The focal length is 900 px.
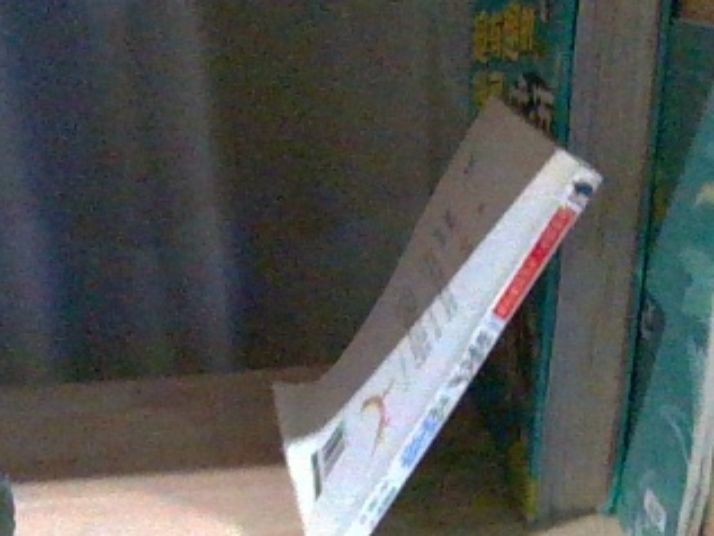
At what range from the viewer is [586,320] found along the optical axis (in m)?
0.396

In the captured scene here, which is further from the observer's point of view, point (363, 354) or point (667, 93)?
point (363, 354)

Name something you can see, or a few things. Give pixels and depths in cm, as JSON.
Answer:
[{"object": "white paperback", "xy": [435, 338], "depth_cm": 37.4}, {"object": "teal book", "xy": [694, 282], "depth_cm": 34.5}]

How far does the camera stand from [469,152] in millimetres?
442

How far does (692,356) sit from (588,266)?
0.059 m

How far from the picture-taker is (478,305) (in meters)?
0.343

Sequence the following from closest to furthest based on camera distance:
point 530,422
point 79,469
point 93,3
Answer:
point 530,422 → point 79,469 → point 93,3

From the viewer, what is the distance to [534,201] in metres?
0.336

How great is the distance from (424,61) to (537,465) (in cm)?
31.7

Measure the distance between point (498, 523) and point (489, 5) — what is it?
0.259 metres

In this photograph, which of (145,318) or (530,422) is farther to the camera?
(145,318)

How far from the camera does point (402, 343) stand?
41.4cm

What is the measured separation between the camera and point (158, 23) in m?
0.611

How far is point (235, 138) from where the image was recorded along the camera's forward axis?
64.4 centimetres

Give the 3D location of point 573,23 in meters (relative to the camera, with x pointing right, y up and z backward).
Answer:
(0.081, 0.092, -0.352)

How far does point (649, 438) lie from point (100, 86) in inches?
16.94

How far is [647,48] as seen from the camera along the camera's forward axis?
0.358 m

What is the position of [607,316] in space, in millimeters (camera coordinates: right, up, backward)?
(107, -21, -395)
